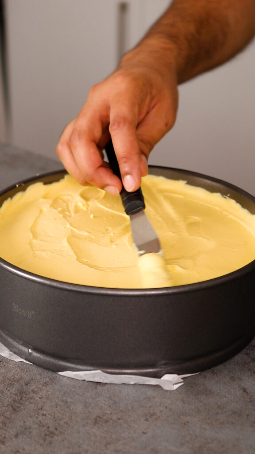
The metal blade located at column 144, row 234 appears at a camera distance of 61.3 cm.
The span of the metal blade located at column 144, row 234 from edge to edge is 1.7 cm.
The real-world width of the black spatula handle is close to 1.5 cm.
